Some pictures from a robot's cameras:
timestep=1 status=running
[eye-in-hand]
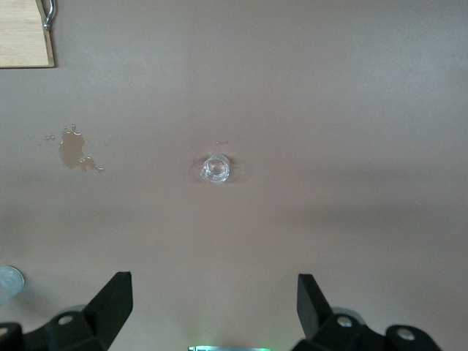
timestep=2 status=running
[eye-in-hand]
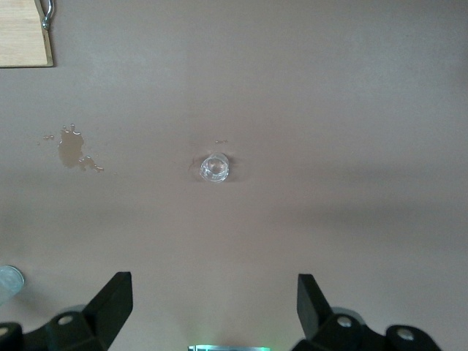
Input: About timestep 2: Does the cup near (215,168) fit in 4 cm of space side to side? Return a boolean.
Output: false
